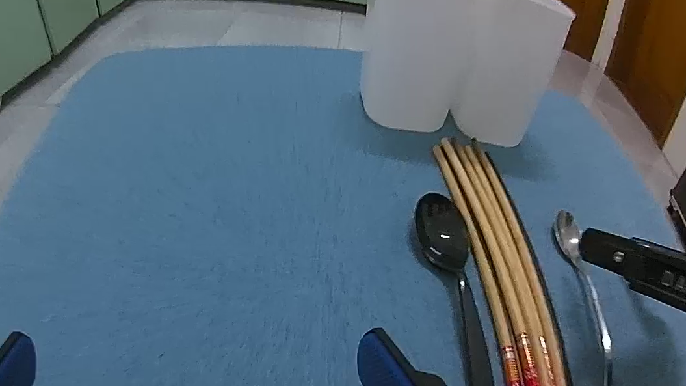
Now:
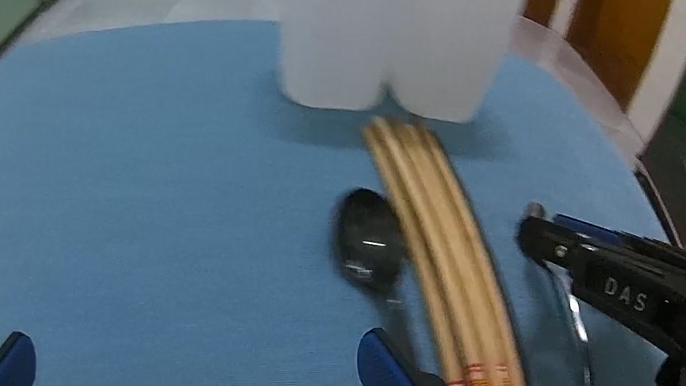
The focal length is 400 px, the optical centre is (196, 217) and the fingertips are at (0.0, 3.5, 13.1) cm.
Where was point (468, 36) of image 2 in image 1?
[517, 73]
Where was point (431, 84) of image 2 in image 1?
[485, 112]
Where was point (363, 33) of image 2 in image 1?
[434, 67]
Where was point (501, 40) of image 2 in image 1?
[545, 77]
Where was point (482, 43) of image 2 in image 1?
[529, 79]
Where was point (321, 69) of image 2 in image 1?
[395, 95]
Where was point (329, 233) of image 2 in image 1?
[408, 228]
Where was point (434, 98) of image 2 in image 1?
[487, 125]
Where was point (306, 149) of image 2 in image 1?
[385, 162]
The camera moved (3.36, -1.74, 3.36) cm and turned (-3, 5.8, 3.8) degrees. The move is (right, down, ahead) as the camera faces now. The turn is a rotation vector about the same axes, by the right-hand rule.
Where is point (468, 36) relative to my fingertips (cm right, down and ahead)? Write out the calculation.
In image 1: (517, 73)
Lens distortion: too large to triangulate
Estimated depth ≈ 17.1 cm
Right of the camera ≈ 15.5 cm
Down from the camera ≈ -10.3 cm
Offset = (right, down, depth) - fingertips = (15.5, -10.3, 17.1) - (0.0, 3.5, 13.1) = (15.5, -13.8, 4.0) cm
Between the fingers? no
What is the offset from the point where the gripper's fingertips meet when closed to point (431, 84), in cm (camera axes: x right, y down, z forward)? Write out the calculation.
In image 1: (485, 112)
Lens distortion: too large to triangulate
Estimated depth ≈ 20.5 cm
Right of the camera ≈ 14.4 cm
Down from the camera ≈ -8.2 cm
Offset = (right, down, depth) - fingertips = (14.4, -8.2, 20.5) - (0.0, 3.5, 13.1) = (14.4, -11.7, 7.4) cm
Between the fingers? no
